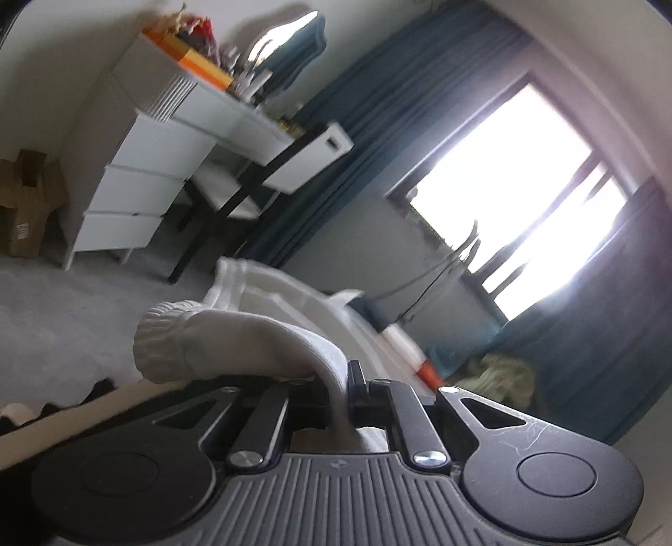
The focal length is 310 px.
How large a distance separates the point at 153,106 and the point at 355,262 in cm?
142.1

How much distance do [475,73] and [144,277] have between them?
2.173m

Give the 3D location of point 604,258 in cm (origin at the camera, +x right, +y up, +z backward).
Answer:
(158.5, 20.8, -139.4)

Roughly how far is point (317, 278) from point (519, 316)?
1.237m

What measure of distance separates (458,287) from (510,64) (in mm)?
1603

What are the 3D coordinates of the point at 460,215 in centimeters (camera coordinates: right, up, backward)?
(75.7, 49.1, -185.5)

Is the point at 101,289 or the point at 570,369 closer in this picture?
the point at 101,289

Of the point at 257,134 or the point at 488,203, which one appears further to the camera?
the point at 488,203

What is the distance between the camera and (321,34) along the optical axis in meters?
1.198

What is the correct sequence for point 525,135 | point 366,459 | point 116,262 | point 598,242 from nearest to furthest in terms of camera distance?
1. point 366,459
2. point 116,262
3. point 598,242
4. point 525,135

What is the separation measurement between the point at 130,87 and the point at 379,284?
1.605 m

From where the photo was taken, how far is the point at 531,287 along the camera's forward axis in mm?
1742

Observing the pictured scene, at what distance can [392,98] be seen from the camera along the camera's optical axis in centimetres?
161.9

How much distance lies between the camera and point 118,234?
0.925m

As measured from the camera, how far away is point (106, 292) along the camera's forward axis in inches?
37.37

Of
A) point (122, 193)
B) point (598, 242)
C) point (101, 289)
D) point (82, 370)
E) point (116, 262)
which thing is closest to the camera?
point (82, 370)

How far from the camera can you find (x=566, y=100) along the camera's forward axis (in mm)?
1439

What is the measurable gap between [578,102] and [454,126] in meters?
1.018

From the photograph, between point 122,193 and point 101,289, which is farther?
point 101,289

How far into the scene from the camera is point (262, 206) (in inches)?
61.93

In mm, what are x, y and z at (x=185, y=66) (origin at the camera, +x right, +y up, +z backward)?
(-453, 654, -645)

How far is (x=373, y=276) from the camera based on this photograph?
1.861m

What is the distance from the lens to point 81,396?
0.633m
